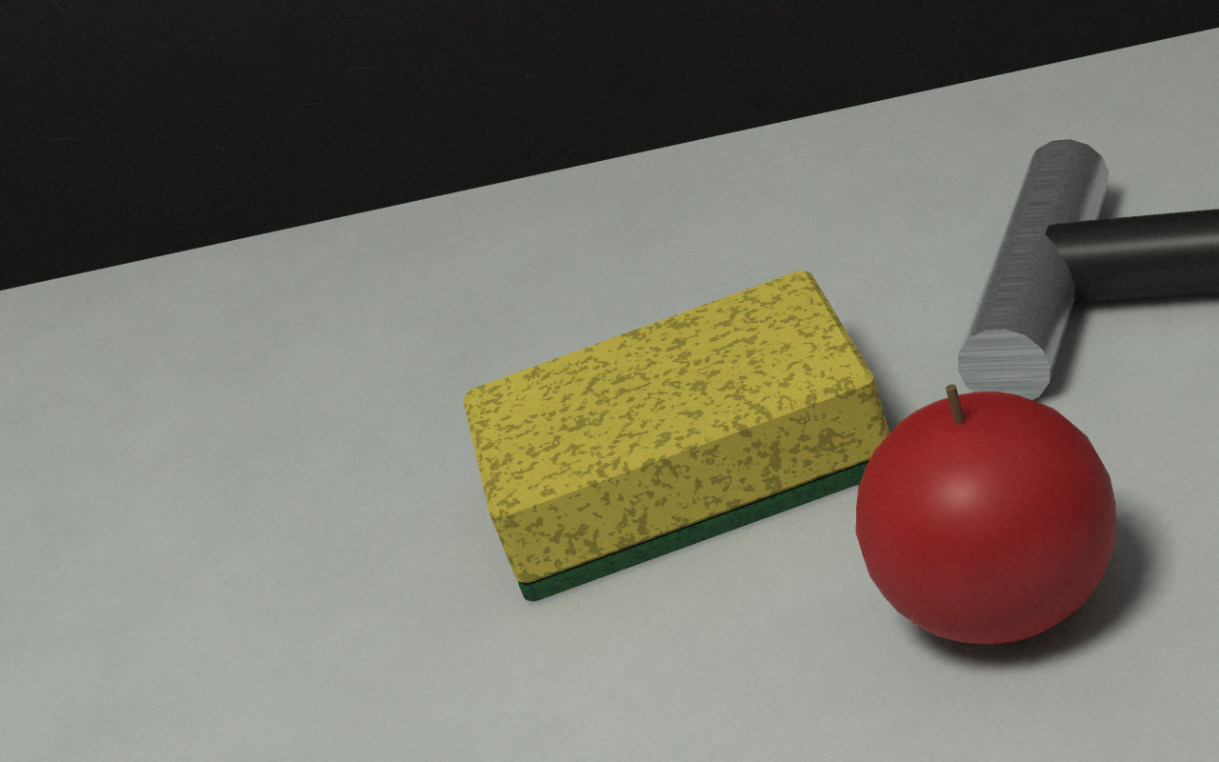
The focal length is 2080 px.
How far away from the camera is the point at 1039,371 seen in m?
0.591

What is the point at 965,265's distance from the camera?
26.58 inches

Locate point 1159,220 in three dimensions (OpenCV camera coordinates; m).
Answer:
(0.162, -0.047, 0.612)

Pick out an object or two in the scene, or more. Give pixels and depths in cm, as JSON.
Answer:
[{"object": "hammer", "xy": [1073, 267], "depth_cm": 61.8}]

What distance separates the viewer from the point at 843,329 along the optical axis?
602 mm

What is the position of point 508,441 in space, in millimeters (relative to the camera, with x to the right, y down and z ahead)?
(-29, 18, 604)

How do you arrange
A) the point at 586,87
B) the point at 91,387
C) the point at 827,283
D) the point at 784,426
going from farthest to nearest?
the point at 586,87 > the point at 91,387 > the point at 827,283 > the point at 784,426

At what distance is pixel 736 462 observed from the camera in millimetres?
580

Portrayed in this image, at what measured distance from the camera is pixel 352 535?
650 millimetres

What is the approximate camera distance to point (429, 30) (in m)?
1.007

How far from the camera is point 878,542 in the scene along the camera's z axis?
0.499 meters

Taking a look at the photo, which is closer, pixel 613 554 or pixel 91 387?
pixel 613 554

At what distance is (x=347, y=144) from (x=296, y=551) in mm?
434

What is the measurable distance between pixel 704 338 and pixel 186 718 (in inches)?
7.36

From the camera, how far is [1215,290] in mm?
609

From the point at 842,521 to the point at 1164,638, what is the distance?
0.350ft

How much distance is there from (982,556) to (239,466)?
311mm

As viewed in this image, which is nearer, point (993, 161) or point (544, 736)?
point (544, 736)
